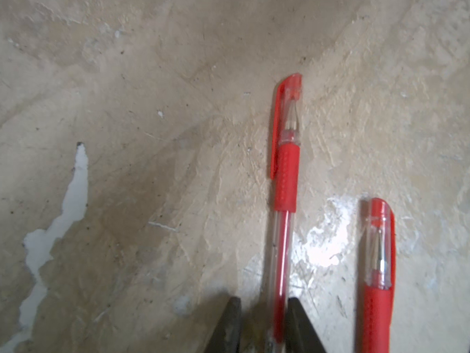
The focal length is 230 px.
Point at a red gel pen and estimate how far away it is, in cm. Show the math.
Pixel: (380, 226)
Opposite edges: (364, 293), (393, 294)
Apparent size = √((393 − 364)² + (294 − 293)²) = 29 px
Actual size ≈ 1.2 cm
Distance from the camera = focal length × actual size ÷ apparent size = 230 × 1.2 ÷ 29 = 9.5 cm
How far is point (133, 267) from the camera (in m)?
0.098
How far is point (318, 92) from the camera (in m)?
0.126
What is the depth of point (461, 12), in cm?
15.0
